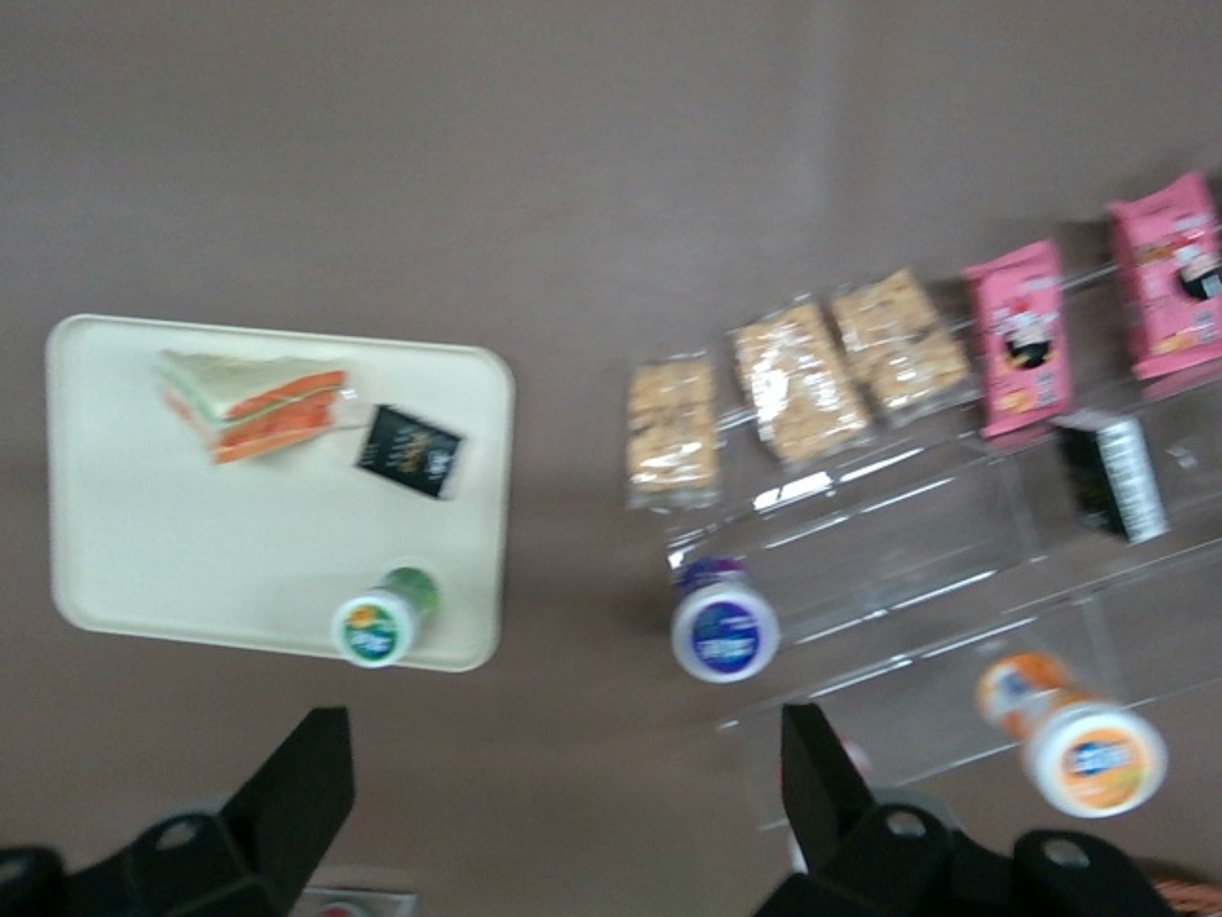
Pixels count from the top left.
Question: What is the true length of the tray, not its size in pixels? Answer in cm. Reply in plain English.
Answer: About 39.3 cm.

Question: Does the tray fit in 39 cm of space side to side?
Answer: yes

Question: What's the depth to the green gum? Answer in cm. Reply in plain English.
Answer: It's 52.2 cm away.

